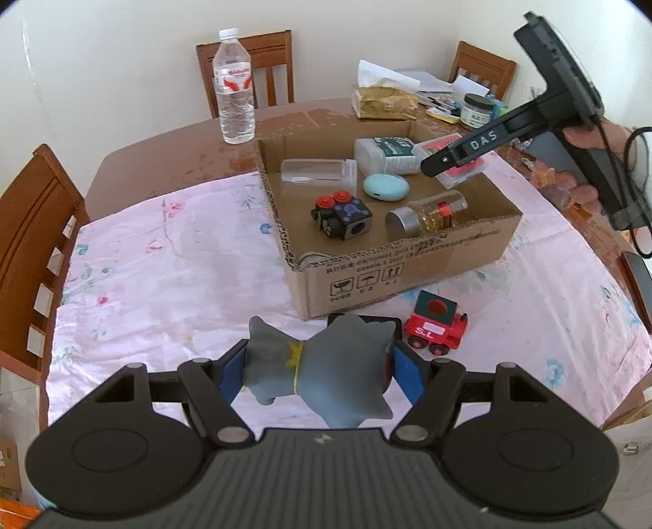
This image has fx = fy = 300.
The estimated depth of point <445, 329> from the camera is 22.5 centimetres.
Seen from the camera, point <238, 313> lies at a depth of 28.0 centimetres.
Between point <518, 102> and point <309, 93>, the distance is 97.9 centimetres.
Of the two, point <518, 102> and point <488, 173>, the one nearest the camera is point <488, 173>.
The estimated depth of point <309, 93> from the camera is 122.8 centimetres.
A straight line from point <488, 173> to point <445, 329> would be 37.0 centimetres long.
